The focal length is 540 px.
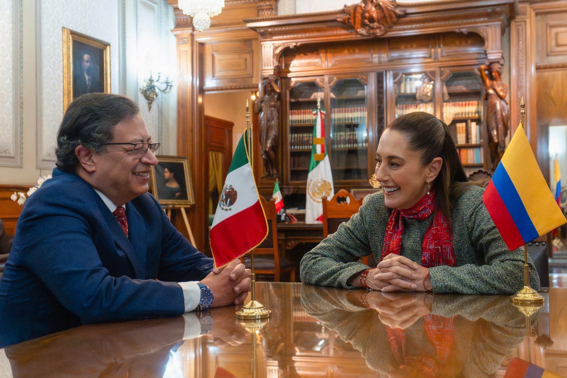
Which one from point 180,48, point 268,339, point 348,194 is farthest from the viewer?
point 180,48

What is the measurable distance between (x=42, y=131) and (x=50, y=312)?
427 centimetres

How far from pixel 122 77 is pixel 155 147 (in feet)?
16.0

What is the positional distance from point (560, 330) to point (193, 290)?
836 millimetres

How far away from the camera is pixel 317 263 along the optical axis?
1.83 m

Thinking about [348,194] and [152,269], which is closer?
[152,269]

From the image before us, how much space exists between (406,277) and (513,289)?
301 mm

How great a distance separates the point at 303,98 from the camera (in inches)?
259

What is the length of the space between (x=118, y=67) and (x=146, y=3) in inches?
41.7

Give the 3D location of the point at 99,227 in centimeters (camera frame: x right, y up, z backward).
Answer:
(-48, -10, -140)

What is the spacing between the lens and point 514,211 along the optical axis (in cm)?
146

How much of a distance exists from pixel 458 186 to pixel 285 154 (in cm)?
473

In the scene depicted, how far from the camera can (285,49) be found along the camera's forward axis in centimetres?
649

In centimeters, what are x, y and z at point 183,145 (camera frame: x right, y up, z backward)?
(-131, 58, -716)

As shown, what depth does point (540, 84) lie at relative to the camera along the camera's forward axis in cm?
606

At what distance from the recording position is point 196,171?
7062 mm

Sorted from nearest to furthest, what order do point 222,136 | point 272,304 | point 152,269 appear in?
point 272,304, point 152,269, point 222,136

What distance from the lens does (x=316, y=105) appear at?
21.4 feet

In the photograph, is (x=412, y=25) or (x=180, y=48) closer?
(x=412, y=25)

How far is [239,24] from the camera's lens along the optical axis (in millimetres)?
6848

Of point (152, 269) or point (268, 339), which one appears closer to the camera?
point (268, 339)

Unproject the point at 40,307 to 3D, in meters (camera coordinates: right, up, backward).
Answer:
(-0.61, -0.30, -1.37)

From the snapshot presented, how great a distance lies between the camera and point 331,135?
644cm
